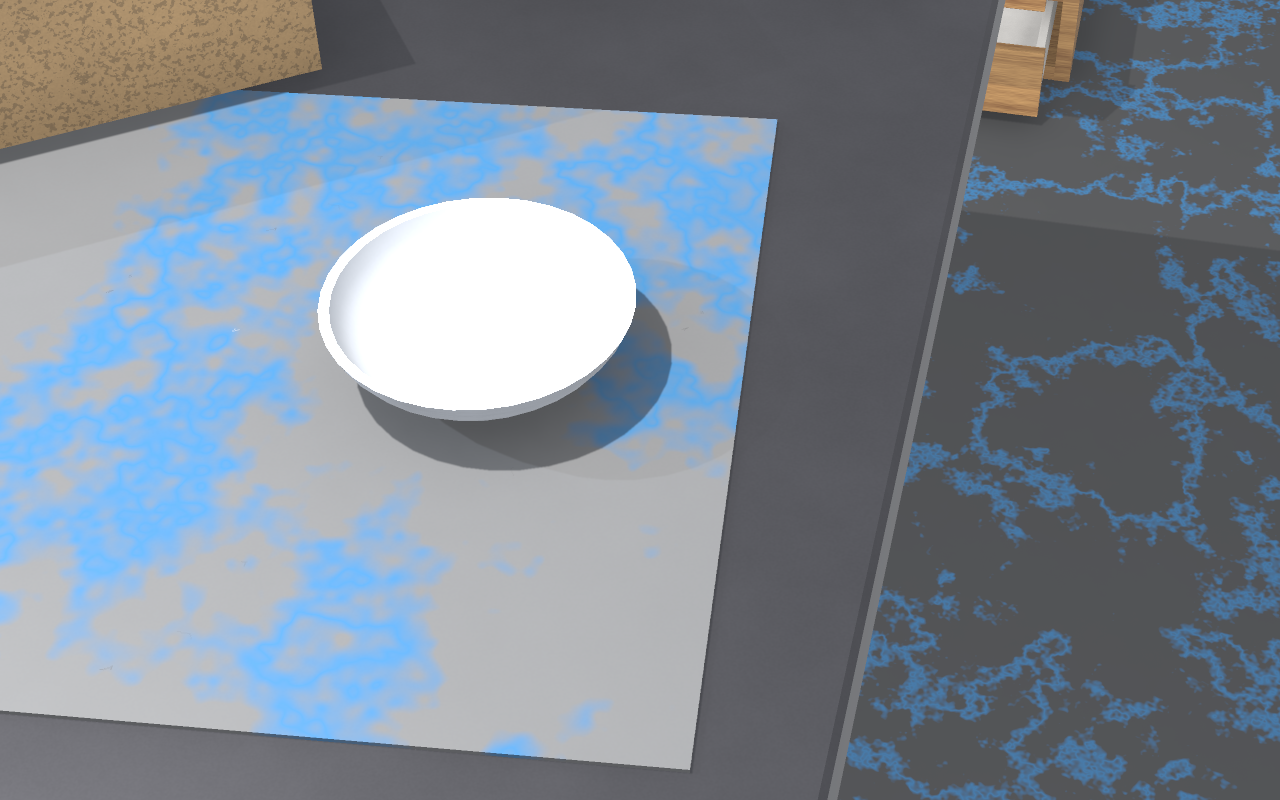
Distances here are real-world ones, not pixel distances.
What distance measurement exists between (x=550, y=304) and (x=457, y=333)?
0.028 m

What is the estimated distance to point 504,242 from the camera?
63.4cm

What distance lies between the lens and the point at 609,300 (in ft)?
2.009

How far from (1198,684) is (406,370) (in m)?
1.210

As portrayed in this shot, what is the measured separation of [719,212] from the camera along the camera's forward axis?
65.9 centimetres

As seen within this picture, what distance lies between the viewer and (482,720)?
527mm

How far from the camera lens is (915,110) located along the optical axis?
0.693 metres

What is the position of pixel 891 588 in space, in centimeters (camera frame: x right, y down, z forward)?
(19.8, 14.9, 177.0)

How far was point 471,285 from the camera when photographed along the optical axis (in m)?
0.632

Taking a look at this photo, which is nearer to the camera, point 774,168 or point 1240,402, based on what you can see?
point 774,168

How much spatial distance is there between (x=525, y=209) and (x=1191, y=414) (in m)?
1.365

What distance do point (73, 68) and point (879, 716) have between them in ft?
3.647

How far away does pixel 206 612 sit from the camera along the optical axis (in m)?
0.554

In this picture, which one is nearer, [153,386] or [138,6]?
[153,386]

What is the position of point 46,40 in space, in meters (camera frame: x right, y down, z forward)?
(-0.177, -0.107, 0.672)

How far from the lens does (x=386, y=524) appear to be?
573 mm

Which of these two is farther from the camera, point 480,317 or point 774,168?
point 774,168
